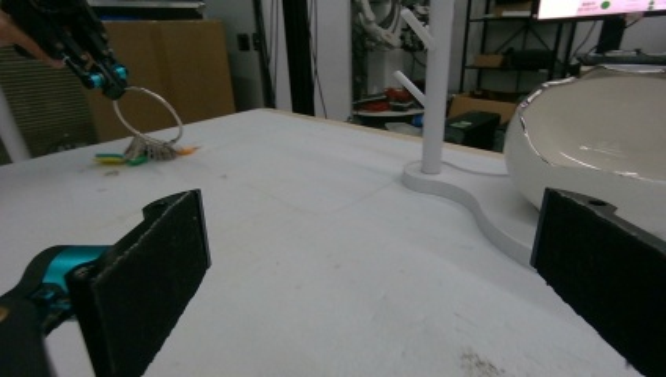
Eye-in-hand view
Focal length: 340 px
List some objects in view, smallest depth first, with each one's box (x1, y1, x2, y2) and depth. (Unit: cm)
- white mug tree stand: [402, 0, 539, 269]; 26.3 cm
- white ceramic bowl: [504, 68, 666, 237]; 27.5 cm
- cardboard box: [86, 20, 236, 141]; 183.4 cm
- cardboard box: [448, 91, 518, 124]; 231.1 cm
- black metal shelf: [459, 0, 576, 93]; 236.8 cm
- cardboard box: [473, 53, 504, 68]; 261.2 cm

